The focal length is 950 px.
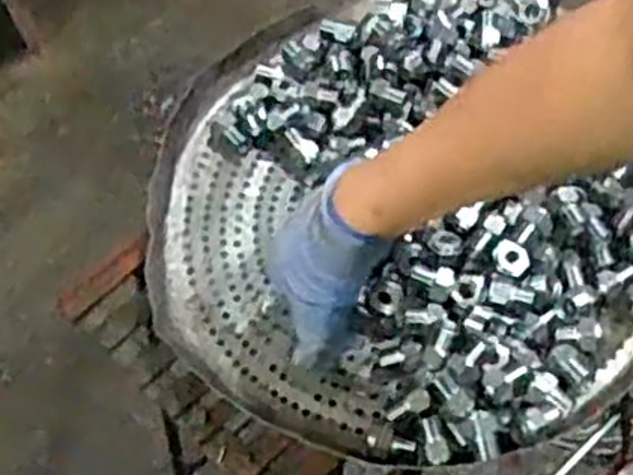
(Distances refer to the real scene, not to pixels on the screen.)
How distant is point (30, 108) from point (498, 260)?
4.265ft

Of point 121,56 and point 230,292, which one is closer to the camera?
point 230,292

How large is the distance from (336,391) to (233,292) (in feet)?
0.351

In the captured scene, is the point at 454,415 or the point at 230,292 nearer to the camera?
the point at 454,415

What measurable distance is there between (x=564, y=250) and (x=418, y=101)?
160 mm

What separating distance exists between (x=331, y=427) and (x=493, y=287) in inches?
5.41

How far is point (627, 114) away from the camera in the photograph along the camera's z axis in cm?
37.2

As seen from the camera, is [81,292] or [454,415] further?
[81,292]

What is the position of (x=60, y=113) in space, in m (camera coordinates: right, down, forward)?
(-0.438, -0.213, 1.719)

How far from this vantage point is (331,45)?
73.3 centimetres

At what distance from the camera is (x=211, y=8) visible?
192.8 cm

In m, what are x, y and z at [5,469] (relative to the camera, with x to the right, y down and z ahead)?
(-0.425, 0.322, 1.348)

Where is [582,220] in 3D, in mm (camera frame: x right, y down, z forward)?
(175, -12, 610)

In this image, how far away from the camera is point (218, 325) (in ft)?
2.136

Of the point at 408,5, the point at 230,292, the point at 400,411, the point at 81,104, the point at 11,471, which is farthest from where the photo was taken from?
the point at 81,104

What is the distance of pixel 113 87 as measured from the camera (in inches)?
68.14

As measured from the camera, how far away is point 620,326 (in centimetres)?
59.9

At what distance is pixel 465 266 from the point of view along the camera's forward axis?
0.615 meters

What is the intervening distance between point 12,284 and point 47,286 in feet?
0.175

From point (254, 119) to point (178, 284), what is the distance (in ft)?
0.452

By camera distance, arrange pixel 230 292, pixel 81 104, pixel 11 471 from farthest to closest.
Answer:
pixel 81 104 → pixel 11 471 → pixel 230 292

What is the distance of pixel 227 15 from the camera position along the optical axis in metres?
1.917

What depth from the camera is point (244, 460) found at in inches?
24.04
